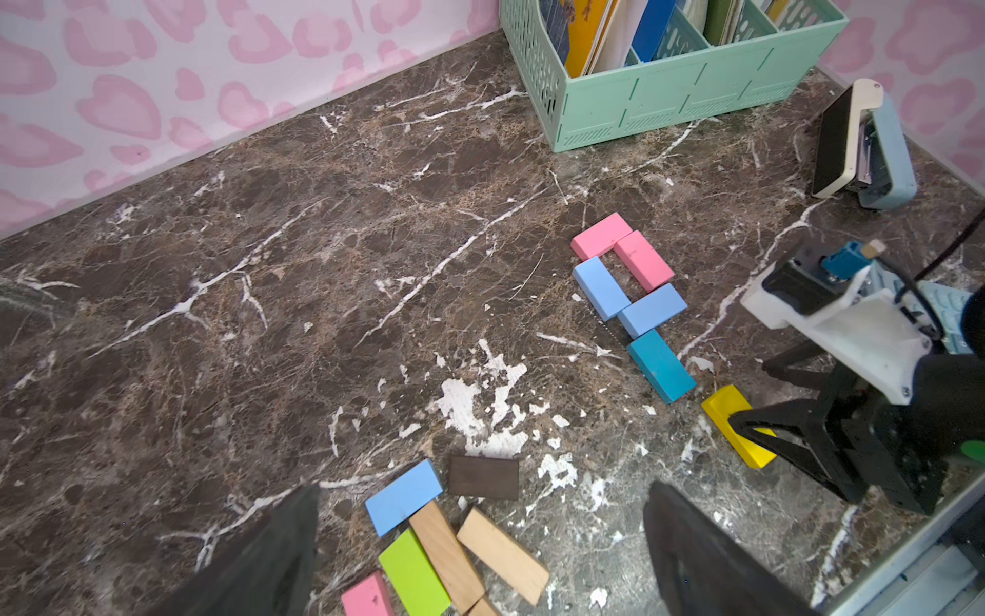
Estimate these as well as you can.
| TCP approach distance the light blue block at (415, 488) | 13.3 centimeters |
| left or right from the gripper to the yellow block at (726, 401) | Right |
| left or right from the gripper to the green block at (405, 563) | Left |
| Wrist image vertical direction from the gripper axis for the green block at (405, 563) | Down |
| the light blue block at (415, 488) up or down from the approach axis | Down |
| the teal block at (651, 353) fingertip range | 28.5 centimeters |
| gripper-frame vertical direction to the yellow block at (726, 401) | Down |
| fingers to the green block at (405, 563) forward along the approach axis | 9.6 centimeters |
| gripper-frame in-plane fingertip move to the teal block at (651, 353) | 16.3 centimeters to the right; 9.9 centimeters down |
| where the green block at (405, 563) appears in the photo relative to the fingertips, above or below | Below |
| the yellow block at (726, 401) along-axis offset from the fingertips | 18.3 centimeters |
